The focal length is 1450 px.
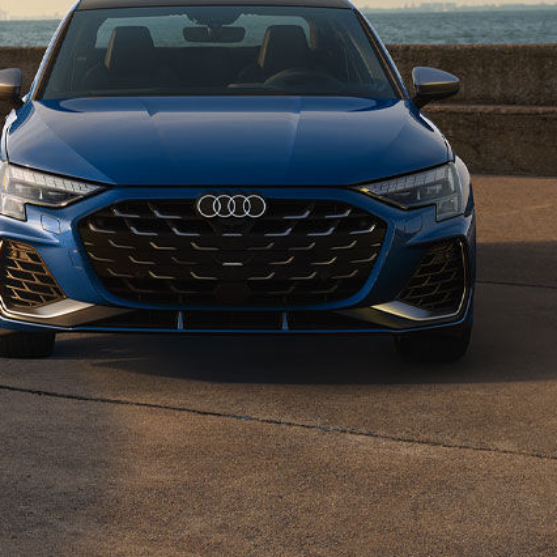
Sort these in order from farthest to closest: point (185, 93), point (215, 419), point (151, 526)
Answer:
1. point (185, 93)
2. point (215, 419)
3. point (151, 526)

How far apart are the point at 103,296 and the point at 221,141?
2.46 ft

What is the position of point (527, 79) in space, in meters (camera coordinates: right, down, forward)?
(2.30, -1.85, 13.45)

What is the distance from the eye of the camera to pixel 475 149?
42.8 ft

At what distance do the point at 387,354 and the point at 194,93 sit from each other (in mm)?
1436

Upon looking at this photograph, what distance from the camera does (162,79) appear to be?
6615 millimetres

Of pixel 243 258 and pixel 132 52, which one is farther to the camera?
pixel 132 52

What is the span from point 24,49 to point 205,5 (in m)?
8.58

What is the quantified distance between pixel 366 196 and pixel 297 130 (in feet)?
1.72

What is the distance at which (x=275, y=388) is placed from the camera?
17.9 ft

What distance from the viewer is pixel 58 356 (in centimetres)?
598

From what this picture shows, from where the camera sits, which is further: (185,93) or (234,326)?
(185,93)

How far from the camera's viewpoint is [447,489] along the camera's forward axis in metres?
4.19

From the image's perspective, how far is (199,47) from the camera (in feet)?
22.3

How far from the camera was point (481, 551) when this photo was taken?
370 cm

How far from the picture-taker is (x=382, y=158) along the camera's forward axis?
545 cm

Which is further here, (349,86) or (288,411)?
(349,86)

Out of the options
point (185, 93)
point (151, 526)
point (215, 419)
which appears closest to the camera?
point (151, 526)

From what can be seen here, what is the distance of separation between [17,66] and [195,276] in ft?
35.4

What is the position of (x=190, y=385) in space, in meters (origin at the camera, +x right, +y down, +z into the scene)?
(-0.34, 0.41, 5.50)

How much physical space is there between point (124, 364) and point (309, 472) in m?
1.69

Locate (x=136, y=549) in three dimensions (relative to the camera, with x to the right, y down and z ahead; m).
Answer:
(-0.36, 0.69, 3.69)

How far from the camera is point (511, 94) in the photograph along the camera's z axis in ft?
44.6
